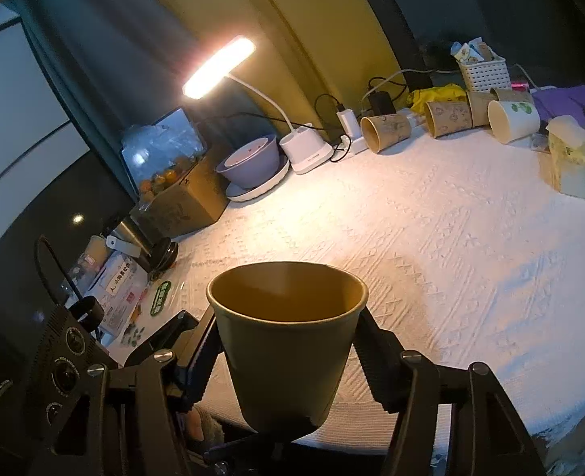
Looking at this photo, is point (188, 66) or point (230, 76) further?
point (188, 66)

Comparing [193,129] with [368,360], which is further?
[193,129]

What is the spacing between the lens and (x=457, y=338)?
0.529 ft

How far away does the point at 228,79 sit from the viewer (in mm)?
479

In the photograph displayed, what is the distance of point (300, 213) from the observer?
42.4 centimetres

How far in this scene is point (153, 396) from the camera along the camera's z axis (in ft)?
0.172

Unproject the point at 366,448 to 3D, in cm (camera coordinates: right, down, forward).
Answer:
(5.8, 16.1, 13.3)

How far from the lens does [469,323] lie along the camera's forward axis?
0.163 m

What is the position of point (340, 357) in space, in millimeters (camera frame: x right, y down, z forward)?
(19, 47, 89)

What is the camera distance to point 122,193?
2.005ft

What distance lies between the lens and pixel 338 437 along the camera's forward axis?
0.493ft

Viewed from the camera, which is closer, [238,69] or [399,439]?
[399,439]

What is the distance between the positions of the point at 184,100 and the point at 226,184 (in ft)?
0.924

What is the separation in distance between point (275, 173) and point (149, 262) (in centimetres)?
36.8

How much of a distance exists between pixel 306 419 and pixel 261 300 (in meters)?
0.066

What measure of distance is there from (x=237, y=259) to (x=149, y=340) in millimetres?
262

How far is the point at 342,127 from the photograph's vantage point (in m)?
0.533
